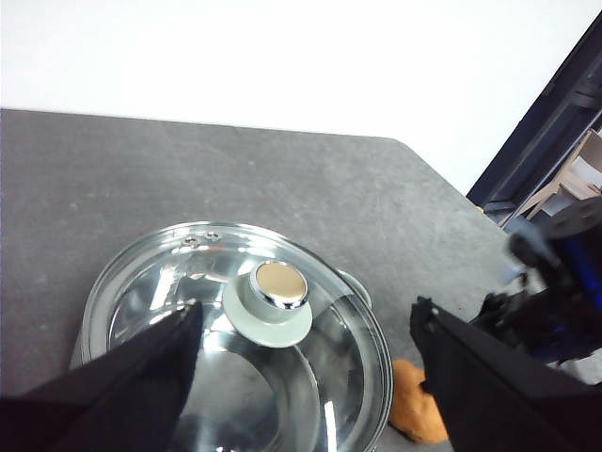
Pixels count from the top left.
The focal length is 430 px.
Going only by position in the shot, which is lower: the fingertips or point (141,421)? point (141,421)
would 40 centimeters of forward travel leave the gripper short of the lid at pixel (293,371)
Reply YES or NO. NO
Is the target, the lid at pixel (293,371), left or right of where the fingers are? left
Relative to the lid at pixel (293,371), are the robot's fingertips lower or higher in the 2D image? higher
